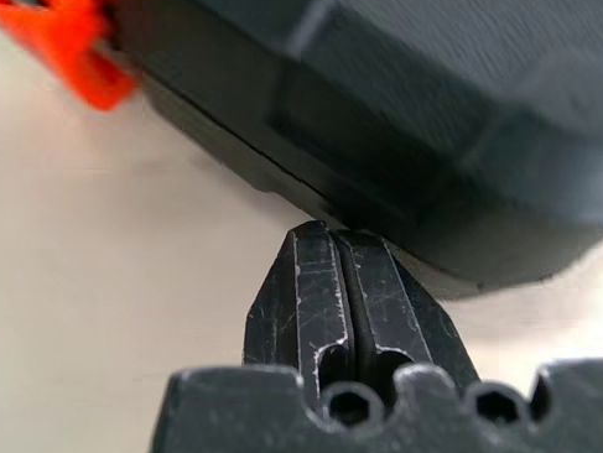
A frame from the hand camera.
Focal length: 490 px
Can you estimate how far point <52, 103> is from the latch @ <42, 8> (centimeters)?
about 4 cm

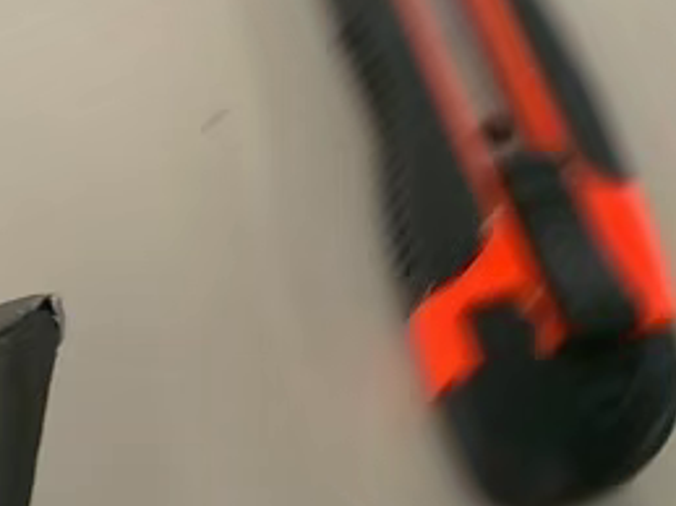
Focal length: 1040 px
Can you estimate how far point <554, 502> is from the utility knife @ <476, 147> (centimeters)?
about 5 cm

